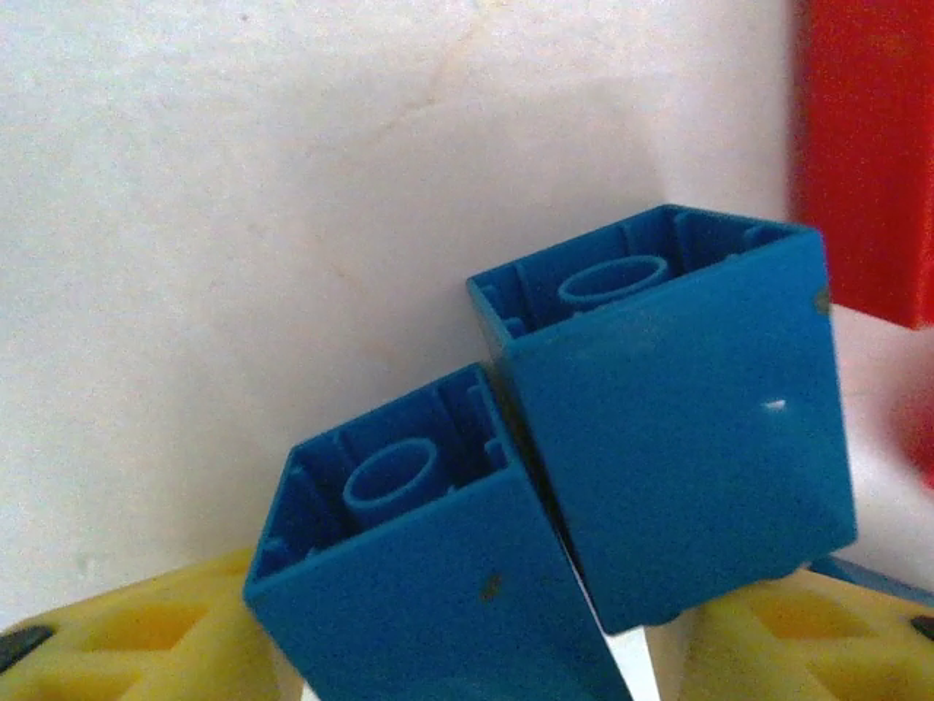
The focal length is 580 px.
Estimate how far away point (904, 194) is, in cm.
6.5
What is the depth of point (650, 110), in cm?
7.7
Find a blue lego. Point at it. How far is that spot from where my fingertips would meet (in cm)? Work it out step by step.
Where the fingertips would meet: at (477, 563), depth ≈ 9.4 cm
Blue lego: at (410, 577), depth ≈ 5.7 cm
Forward = object depth - fingertip depth = 5.7 - 9.4 = -3.7 cm
Right of the fingertips ≈ -0.7 cm
Down from the fingertips ≈ -1.2 cm
Straight-line distance = sqrt(forward^2 + right^2 + down^2) = sqrt((-3.7)^2 + (-0.7)^2 + (-1.2)^2) = 4.0 cm
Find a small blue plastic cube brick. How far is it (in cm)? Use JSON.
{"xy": [660, 342], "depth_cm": 5.3}
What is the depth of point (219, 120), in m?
0.071
